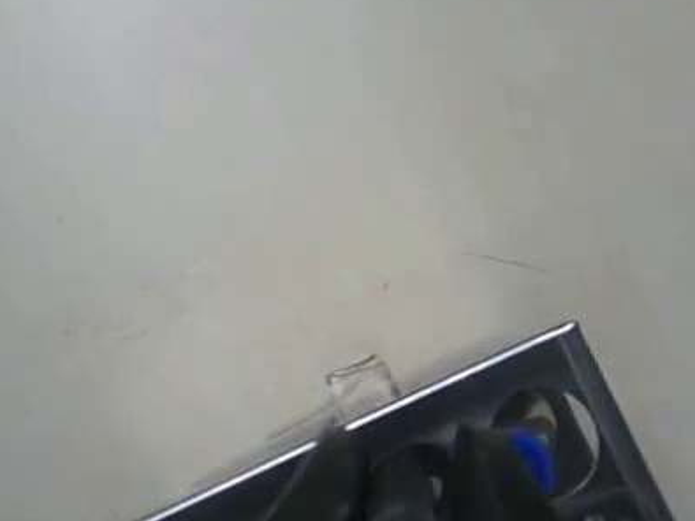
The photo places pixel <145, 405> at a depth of 0.25 metres.
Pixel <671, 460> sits 0.24 metres from the camera.
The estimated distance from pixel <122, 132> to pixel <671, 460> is 0.19 metres.
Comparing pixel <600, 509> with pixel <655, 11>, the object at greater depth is pixel <655, 11>.
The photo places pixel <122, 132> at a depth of 0.27 metres.
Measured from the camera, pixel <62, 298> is 0.26 metres away.
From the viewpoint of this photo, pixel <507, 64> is 0.26 metres away.
